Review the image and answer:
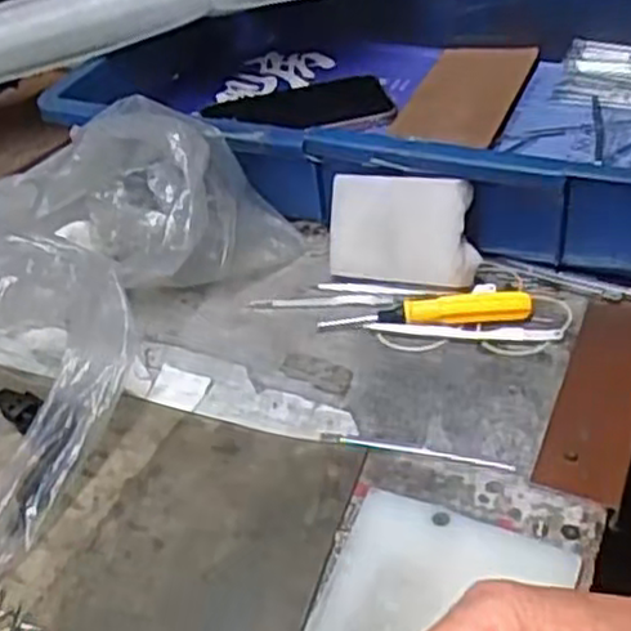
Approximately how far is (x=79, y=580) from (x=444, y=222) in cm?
26.5

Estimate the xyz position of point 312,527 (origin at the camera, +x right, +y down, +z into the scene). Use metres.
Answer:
(-0.002, 0.096, 0.403)

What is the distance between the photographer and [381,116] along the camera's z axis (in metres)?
0.651

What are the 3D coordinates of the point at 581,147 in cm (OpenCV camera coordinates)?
(18.1, -11.5, 60.6)

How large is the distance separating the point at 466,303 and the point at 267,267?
0.428 feet

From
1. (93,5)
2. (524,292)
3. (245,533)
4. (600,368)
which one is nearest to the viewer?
(245,533)

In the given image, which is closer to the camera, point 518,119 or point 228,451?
point 228,451

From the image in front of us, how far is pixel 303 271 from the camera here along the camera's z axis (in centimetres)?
54.4

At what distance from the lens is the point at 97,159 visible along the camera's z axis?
1.701 feet

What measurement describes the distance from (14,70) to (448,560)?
44.5 centimetres

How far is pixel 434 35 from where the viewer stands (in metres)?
0.714

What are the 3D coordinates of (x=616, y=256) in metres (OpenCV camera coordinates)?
(0.167, -0.033, 0.499)

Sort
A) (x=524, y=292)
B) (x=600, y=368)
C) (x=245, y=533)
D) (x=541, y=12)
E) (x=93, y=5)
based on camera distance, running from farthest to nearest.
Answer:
(x=541, y=12), (x=93, y=5), (x=524, y=292), (x=600, y=368), (x=245, y=533)

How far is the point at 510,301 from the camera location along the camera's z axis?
48.7 cm

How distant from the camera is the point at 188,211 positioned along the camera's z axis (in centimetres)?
48.7

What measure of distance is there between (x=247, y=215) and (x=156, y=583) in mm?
248

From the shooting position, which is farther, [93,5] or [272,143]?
[93,5]

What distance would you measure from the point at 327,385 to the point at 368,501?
84mm

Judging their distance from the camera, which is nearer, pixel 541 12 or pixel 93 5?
pixel 93 5

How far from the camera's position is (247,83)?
2.382 feet

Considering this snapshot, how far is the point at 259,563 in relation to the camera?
389mm

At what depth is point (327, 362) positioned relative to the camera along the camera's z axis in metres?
0.483

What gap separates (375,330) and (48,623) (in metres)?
0.226
